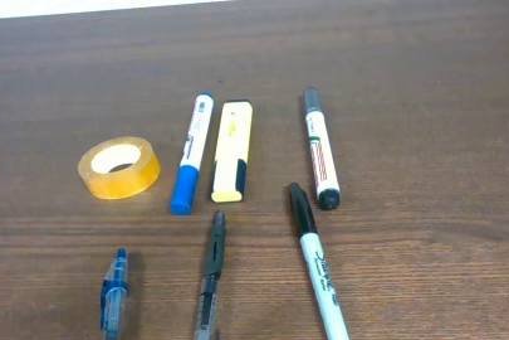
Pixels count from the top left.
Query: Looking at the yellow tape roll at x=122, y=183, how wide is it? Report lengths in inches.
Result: I'd put it at 2.2 inches.
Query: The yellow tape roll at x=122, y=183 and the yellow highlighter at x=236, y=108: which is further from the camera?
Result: The more distant is the yellow highlighter.
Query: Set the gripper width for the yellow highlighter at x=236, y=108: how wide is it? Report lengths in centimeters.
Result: 2.5 centimeters or so.
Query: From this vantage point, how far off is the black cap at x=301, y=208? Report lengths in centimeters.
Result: The black cap at x=301, y=208 sits about 28.0 centimeters away.
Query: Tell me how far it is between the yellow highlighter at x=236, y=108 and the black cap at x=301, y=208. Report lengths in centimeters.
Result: Close to 12.6 centimeters.
